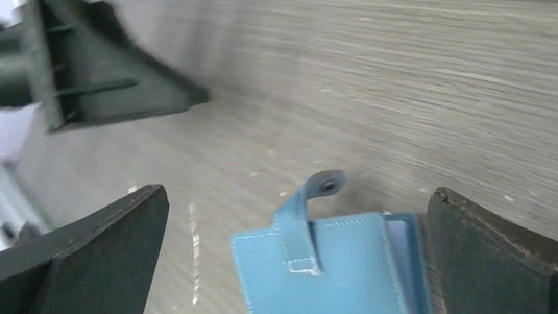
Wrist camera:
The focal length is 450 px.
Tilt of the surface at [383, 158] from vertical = 90°
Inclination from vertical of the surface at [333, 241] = 72°
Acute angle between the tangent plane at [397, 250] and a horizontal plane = 82°
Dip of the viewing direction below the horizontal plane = 46°
